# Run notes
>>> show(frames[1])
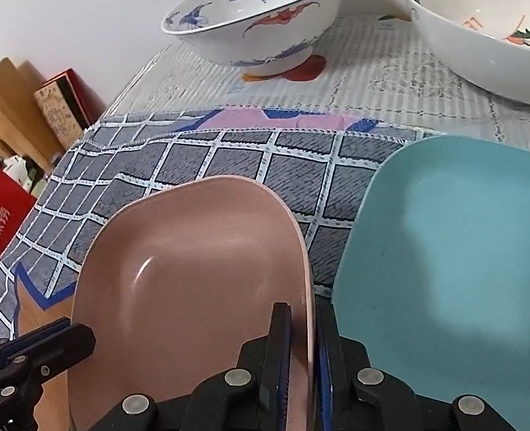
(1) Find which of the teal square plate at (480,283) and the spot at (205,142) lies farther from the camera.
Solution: The spot at (205,142).
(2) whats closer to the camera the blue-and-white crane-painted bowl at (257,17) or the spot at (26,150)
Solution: The blue-and-white crane-painted bowl at (257,17).
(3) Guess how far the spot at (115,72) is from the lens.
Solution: Around 21.2 inches.
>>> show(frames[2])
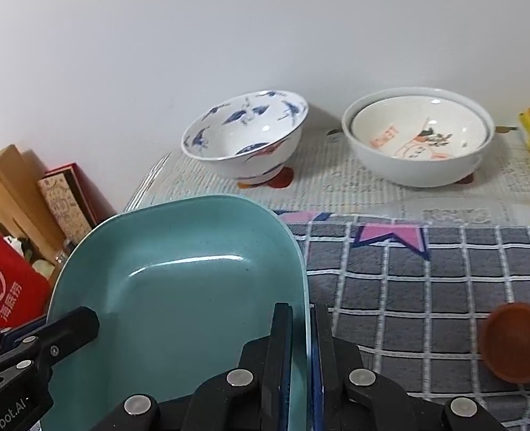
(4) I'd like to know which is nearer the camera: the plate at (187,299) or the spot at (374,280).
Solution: The plate at (187,299).
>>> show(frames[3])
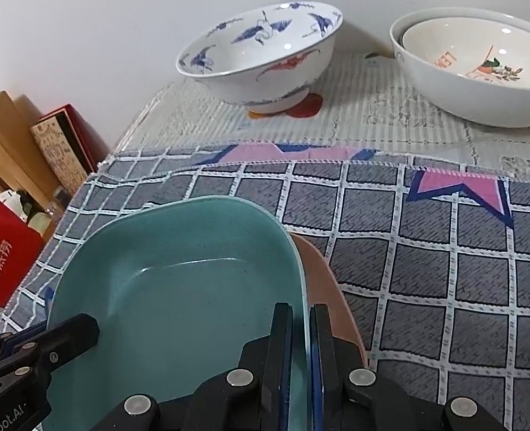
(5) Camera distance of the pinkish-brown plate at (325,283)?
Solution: Around 6.3 inches.
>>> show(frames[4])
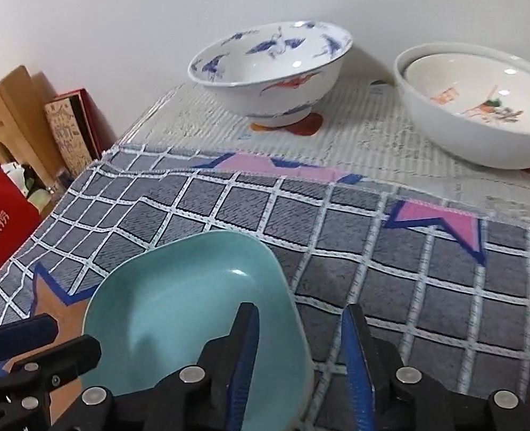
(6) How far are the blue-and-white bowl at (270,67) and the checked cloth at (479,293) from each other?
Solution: Around 14.1 inches.
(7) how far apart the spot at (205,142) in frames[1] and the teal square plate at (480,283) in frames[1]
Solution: Around 7.8 inches.
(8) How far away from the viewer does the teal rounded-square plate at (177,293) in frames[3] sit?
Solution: Around 6.3 inches.
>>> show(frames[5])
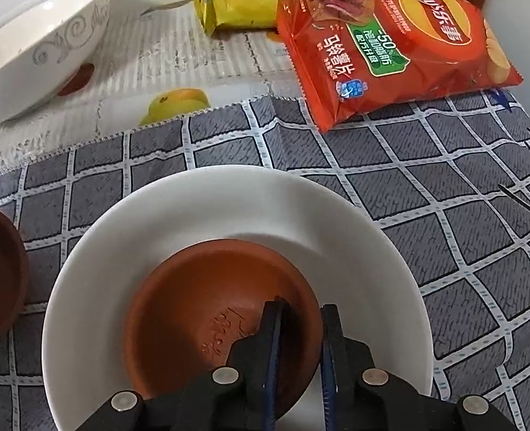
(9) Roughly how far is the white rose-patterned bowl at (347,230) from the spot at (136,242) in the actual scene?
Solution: Around 2.9 inches.
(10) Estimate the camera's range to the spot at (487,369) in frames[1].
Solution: Around 4.3 inches.
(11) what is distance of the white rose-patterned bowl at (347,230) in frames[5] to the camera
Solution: Around 4.3 inches.
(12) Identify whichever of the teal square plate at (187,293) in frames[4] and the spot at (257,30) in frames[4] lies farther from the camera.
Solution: The spot at (257,30) in frames[4].
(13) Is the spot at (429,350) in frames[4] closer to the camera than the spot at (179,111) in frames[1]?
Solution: Yes.
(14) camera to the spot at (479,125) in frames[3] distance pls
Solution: Around 9.7 inches.
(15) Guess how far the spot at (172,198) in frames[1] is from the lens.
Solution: Around 6.8 inches.
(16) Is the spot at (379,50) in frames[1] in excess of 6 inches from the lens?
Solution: Yes.
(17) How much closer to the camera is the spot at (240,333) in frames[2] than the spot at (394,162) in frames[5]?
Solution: 2.0 inches.
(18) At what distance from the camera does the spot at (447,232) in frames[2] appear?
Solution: Around 12.0 inches.
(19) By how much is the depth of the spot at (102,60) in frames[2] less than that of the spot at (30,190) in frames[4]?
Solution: 13.5 inches.
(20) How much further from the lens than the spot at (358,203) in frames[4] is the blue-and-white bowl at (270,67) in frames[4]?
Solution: Around 6.2 inches.
